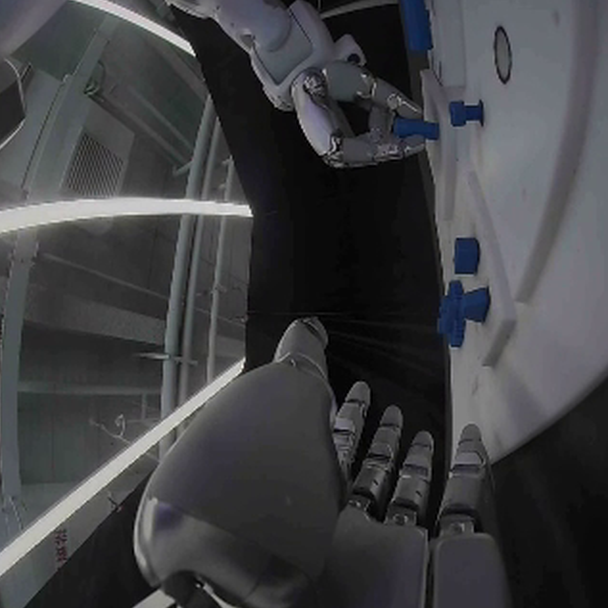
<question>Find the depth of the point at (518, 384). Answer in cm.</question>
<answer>Roughly 10.0 cm.</answer>
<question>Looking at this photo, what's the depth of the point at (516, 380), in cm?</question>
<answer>Its depth is about 10.2 cm.</answer>
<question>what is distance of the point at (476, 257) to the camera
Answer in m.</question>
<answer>Approximately 0.151 m.</answer>
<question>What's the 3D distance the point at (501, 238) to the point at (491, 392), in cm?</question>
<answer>About 7.9 cm, straight-line.</answer>
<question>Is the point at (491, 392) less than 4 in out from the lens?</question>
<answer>no</answer>
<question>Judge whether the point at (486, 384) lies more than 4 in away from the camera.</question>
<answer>yes</answer>
